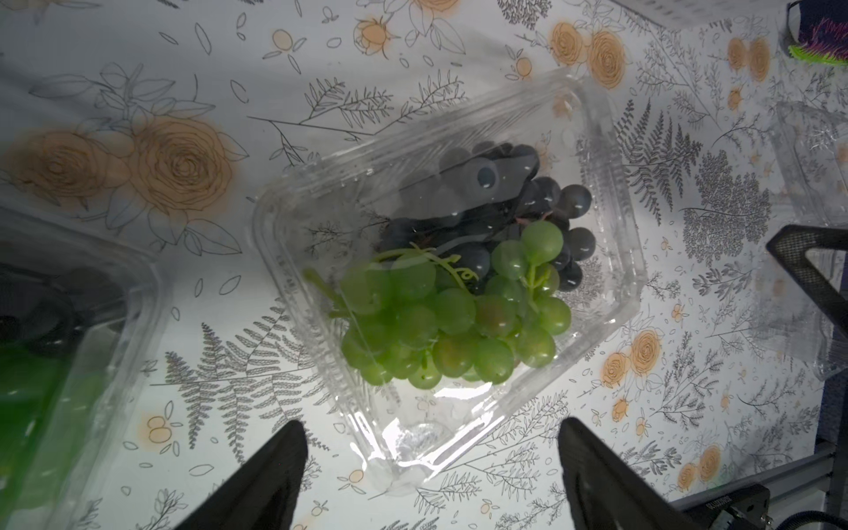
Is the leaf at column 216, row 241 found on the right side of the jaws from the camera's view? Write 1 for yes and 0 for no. 0
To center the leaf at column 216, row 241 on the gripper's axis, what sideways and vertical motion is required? Move the gripper 10.7 centimetres left and 2.9 centimetres up.
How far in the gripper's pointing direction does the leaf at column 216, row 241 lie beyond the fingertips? It's 7.7 centimetres.
